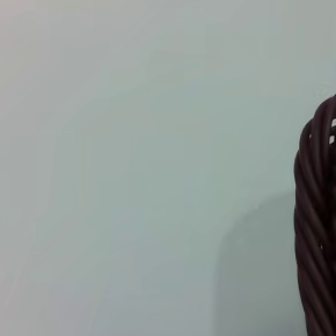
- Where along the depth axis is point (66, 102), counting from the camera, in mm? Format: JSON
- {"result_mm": 391}
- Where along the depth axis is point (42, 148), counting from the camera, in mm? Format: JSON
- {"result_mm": 379}
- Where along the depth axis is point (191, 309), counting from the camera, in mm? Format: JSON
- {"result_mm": 330}
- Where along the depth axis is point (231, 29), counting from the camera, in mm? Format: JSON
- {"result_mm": 403}
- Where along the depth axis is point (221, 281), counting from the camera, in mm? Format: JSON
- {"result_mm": 335}
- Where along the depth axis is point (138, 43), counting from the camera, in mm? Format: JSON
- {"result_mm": 405}
